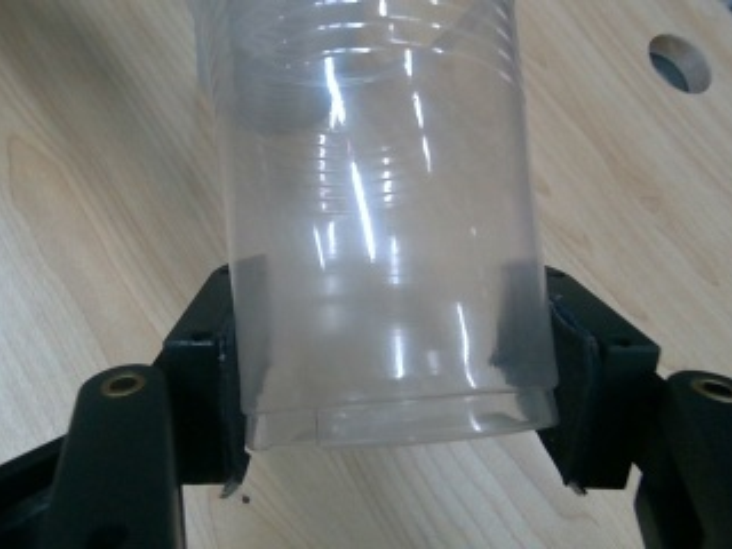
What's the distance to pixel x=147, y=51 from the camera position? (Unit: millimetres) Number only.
241
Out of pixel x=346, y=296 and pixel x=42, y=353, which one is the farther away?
pixel x=42, y=353
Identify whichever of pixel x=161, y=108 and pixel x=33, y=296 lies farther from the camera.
pixel x=161, y=108
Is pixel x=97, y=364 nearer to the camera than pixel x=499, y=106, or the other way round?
pixel x=499, y=106
